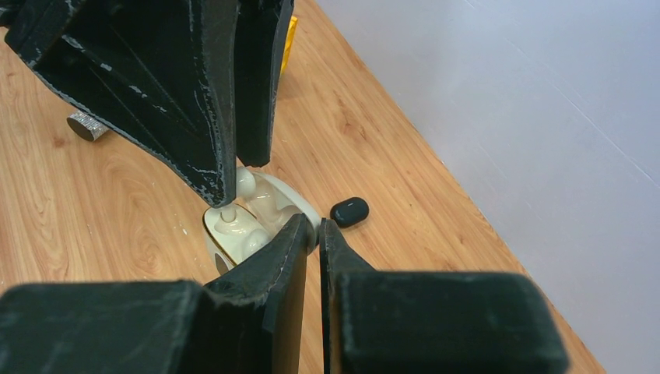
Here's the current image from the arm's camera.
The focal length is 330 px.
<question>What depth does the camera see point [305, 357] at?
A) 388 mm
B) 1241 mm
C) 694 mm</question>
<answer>A)</answer>
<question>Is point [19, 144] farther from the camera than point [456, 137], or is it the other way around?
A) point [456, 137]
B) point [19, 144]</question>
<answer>A)</answer>
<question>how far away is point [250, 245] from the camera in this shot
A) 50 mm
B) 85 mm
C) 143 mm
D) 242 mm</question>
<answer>C)</answer>
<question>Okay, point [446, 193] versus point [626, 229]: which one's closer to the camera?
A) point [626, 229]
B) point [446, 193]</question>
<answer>A)</answer>
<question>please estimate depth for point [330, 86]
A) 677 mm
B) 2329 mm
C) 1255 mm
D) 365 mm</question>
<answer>A)</answer>
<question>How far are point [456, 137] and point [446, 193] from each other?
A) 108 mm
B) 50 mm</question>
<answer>A)</answer>
